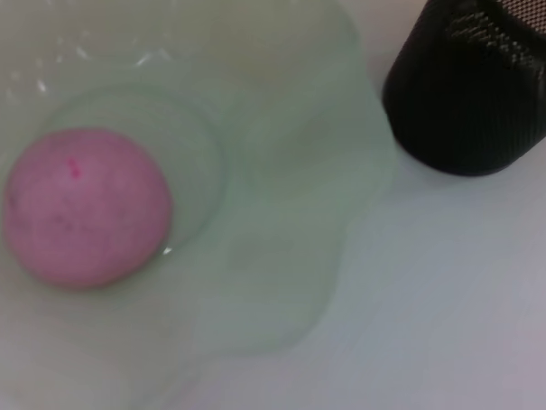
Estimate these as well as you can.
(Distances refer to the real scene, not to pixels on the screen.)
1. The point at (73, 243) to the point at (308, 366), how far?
Around 4.3 inches.
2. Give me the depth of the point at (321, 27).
Roughly 10.2 inches from the viewpoint.
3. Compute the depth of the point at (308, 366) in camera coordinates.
Approximately 9.3 inches.
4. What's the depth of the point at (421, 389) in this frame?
That's 9.4 inches.
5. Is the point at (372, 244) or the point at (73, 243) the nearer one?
The point at (73, 243) is closest.
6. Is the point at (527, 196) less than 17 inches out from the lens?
Yes.
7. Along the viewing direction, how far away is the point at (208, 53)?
The point at (208, 53) sits about 11.1 inches away.
